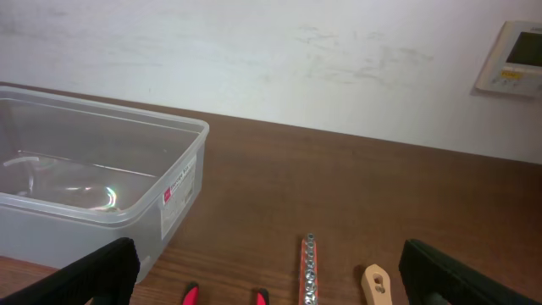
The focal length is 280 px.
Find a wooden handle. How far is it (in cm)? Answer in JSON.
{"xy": [375, 279], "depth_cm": 28.3}
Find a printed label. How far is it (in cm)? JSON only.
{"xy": [178, 194], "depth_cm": 28.3}
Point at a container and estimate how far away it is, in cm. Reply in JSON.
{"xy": [102, 160], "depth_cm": 40.4}
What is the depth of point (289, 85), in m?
0.59
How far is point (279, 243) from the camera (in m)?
0.32
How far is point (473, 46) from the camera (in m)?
0.51
